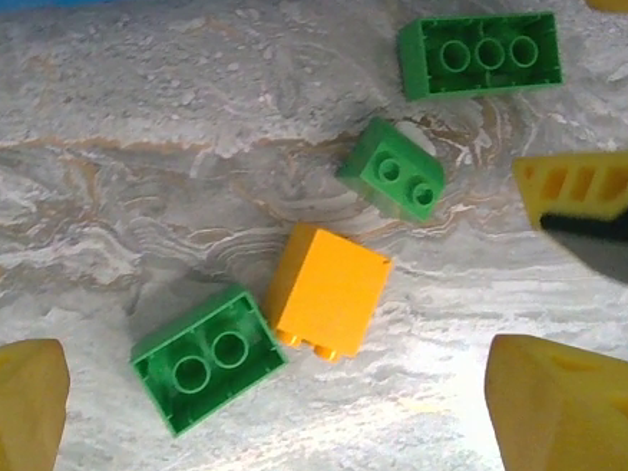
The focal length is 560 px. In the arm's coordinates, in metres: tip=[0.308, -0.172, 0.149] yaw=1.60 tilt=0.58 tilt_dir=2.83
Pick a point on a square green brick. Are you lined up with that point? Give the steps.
Square green brick: at (207, 358)
Where the gripper would land: (202, 277)
Error right in the picture ≈ 0.000 m
Error up in the picture ≈ -0.029 m
Picture right, in the arm's axes = (cos(yaw), sin(yaw)) = (cos(1.60), sin(1.60)) = (-0.029, 1.000)
Picture up, in the arm's axes = (-sin(yaw), cos(yaw)) = (-1.000, -0.029)
Move = error right × picture right + error up × picture up = 0.000 × (-0.029, 1.000) + (-0.029) × (-1.000, -0.029) = (0.029, 0.001) m
Goal = tip + move = (0.308, -0.172) + (0.029, 0.001) = (0.337, -0.171) m
Distance to move = √(0.029² + 0.001²) = 0.029 m
Lined up (within 0.02 m)? 0.029 ≥ 0.02, so no
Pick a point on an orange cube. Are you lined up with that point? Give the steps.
Orange cube: at (331, 290)
Where the gripper would land: (202, 277)
Error right in the picture ≈ 0.043 m
Error up in the picture ≈ -0.002 m
Picture right, in the arm's axes = (cos(yaw), sin(yaw)) = (cos(1.60), sin(1.60)) = (-0.029, 1.000)
Picture up, in the arm's axes = (-sin(yaw), cos(yaw)) = (-1.000, -0.029)
Move = error right × picture right + error up × picture up = 0.043 × (-0.029, 1.000) + (-0.002) × (-1.000, -0.029) = (0.001, 0.043) m
Goal = tip + move = (0.308, -0.172) + (0.001, 0.043) = (0.309, -0.129) m
Distance to move = √(0.001² + 0.043²) = 0.043 m
Lined up (within 0.02 m)? 0.043 ≥ 0.02, so no
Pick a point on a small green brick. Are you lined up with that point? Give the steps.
Small green brick: at (392, 167)
Where the gripper would land: (202, 277)
Error right in the picture ≈ 0.067 m
Error up in the picture ≈ 0.042 m
Picture right, in the arm's axes = (cos(yaw), sin(yaw)) = (cos(1.60), sin(1.60)) = (-0.029, 1.000)
Picture up, in the arm's axes = (-sin(yaw), cos(yaw)) = (-1.000, -0.029)
Move = error right × picture right + error up × picture up = 0.067 × (-0.029, 1.000) + 0.042 × (-1.000, -0.029) = (-0.044, 0.066) m
Goal = tip + move = (0.308, -0.172) + (-0.044, 0.066) = (0.264, -0.106) m
Distance to move = √((-0.044)² + 0.066²) = 0.079 m
Lined up (within 0.02 m)? 0.079 ≥ 0.02, so no
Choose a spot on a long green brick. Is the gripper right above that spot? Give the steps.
Long green brick: at (479, 55)
Where the gripper would land: (202, 277)
Error right in the picture ≈ 0.115 m
Error up in the picture ≈ 0.092 m
Picture right, in the arm's axes = (cos(yaw), sin(yaw)) = (cos(1.60), sin(1.60)) = (-0.029, 1.000)
Picture up, in the arm's axes = (-sin(yaw), cos(yaw)) = (-1.000, -0.029)
Move = error right × picture right + error up × picture up = 0.115 × (-0.029, 1.000) + 0.092 × (-1.000, -0.029) = (-0.095, 0.112) m
Goal = tip + move = (0.308, -0.172) + (-0.095, 0.112) = (0.213, -0.060) m
Distance to move = √((-0.095)² + 0.112²) = 0.147 m
Lined up (within 0.02 m)? 0.147 ≥ 0.02, so no
